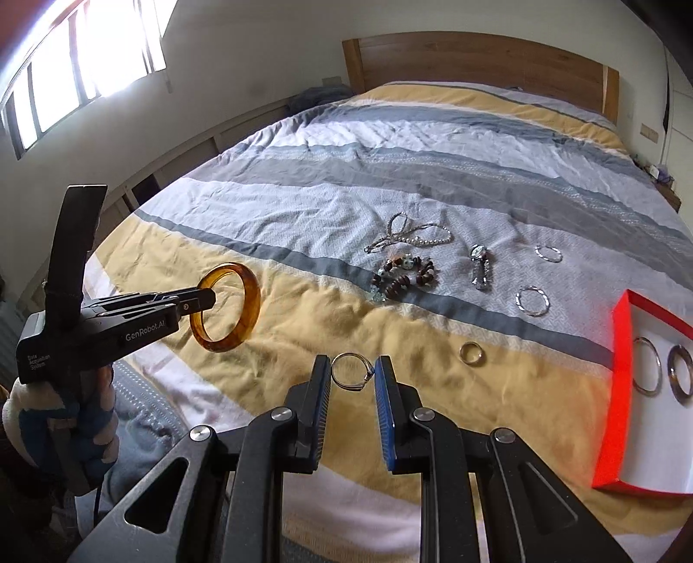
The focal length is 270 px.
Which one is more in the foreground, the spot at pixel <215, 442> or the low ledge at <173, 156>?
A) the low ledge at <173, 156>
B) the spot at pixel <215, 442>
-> B
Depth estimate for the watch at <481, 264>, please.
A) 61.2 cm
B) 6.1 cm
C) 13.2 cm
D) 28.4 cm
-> D
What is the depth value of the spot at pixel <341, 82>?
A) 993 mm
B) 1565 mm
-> B
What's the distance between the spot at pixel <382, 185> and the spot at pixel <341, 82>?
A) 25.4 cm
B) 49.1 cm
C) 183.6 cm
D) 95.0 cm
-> C
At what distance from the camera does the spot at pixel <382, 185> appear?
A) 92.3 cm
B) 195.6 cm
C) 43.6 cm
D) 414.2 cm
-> C
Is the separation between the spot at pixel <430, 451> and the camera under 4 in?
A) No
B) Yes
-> B
